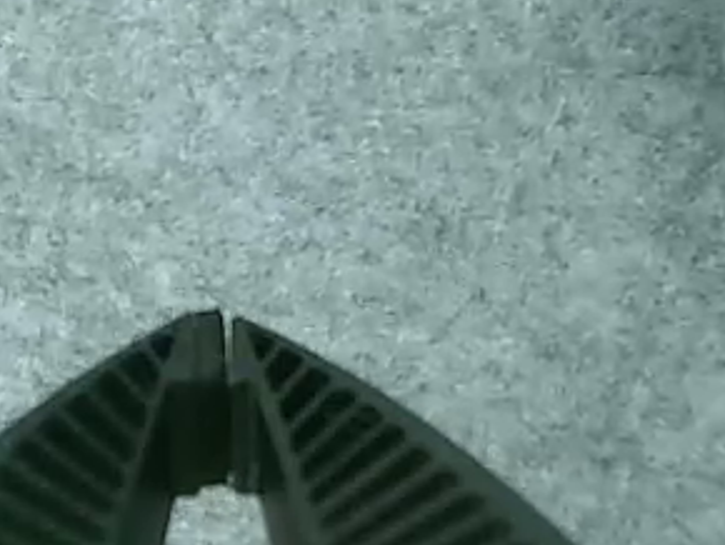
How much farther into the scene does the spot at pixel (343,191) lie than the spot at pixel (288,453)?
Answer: 13.3 cm
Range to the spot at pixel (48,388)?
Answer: 26.5 cm
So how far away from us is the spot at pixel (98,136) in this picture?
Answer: 24.5 cm
